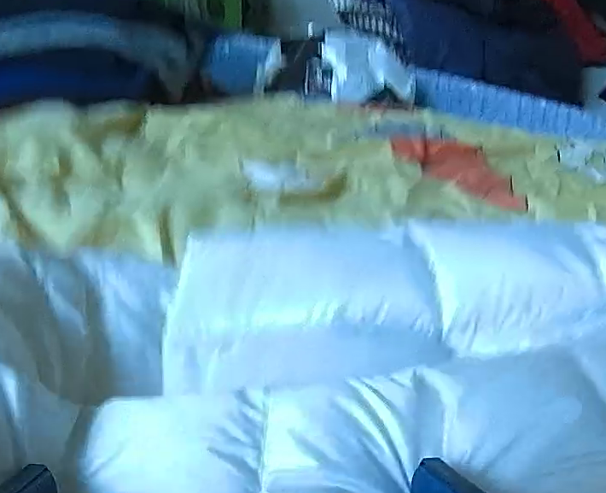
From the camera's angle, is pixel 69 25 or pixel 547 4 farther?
pixel 547 4

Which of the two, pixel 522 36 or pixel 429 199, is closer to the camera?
pixel 429 199

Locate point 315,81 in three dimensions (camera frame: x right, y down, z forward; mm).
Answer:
(16, -186, 704)

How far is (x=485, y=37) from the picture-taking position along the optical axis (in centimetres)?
138.8

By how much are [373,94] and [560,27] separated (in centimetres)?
98.6

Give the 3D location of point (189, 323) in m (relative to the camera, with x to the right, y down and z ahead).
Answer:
(-0.038, 0.025, 0.209)

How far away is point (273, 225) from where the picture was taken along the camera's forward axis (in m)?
0.341

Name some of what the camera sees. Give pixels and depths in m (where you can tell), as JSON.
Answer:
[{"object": "white quilted jacket", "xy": [411, 369]}, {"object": "yellow floral bedspread", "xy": [88, 179], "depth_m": 0.371}]

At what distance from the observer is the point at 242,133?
0.485 metres

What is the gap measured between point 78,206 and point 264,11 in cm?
230.5

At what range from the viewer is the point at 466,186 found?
0.449m

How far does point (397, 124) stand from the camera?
0.582 metres

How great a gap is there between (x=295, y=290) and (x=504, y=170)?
32.8 centimetres

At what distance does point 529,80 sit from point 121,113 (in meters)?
1.191

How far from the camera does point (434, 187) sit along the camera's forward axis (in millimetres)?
439

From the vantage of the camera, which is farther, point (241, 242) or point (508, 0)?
point (508, 0)

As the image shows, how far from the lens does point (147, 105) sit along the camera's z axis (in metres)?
0.506

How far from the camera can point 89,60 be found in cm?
47.7
